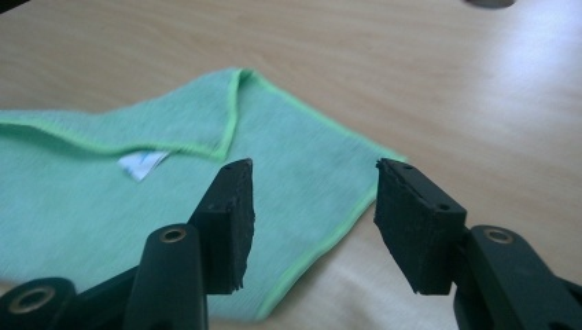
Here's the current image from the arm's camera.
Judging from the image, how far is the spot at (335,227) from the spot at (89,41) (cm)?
34.1 cm.
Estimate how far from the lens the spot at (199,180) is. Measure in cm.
19.4 cm.
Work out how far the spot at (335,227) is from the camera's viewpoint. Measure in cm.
16.6 cm.
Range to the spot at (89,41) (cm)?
32.8 cm.
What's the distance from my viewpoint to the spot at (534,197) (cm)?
16.7 cm.
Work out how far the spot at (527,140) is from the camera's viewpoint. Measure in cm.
19.1 cm.
